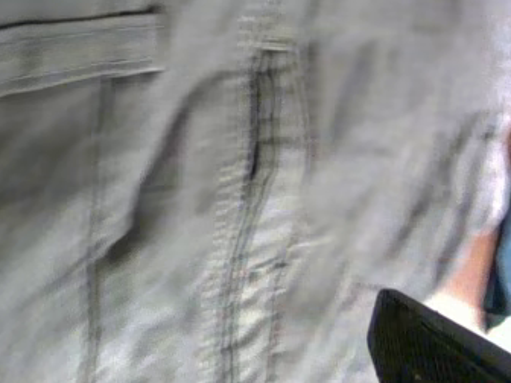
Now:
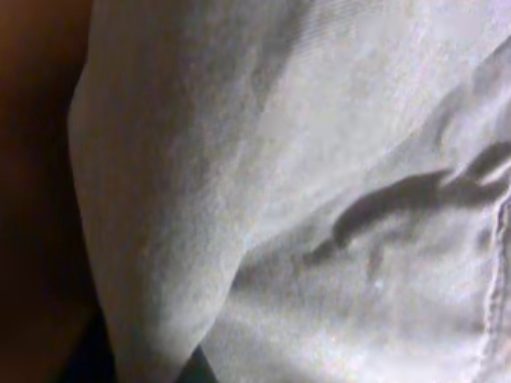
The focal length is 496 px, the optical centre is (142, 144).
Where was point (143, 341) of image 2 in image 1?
on the gripper
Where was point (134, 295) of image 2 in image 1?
moved
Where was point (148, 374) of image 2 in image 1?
on the gripper
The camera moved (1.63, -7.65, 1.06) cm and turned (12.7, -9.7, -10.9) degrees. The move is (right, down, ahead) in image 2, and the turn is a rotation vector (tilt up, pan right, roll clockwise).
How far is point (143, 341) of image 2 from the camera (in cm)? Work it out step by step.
In image 1: it moves with the camera, so can't triangulate
Depth by eye ≈ 7.3 cm
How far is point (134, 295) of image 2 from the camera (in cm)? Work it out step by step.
In image 1: it moved, so can't triangulate
Depth by eye ≈ 8.9 cm
